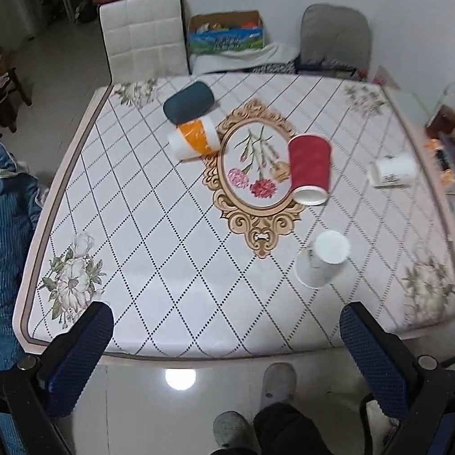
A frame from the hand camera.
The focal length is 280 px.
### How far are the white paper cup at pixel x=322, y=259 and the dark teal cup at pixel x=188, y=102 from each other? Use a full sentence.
Measured in 3D, the distance from the white paper cup at pixel x=322, y=259 to the dark teal cup at pixel x=188, y=102 is 442 millimetres.

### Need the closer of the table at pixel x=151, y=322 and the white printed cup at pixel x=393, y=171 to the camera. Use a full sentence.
For the table versus the white printed cup at pixel x=393, y=171, closer to the camera is the table.

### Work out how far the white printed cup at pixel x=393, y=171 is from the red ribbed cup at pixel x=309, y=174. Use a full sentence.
The direct distance between the white printed cup at pixel x=393, y=171 and the red ribbed cup at pixel x=309, y=174 works out to 197 millimetres.

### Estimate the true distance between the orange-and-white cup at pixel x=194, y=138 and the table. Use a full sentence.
The orange-and-white cup at pixel x=194, y=138 and the table are 336 millimetres apart.

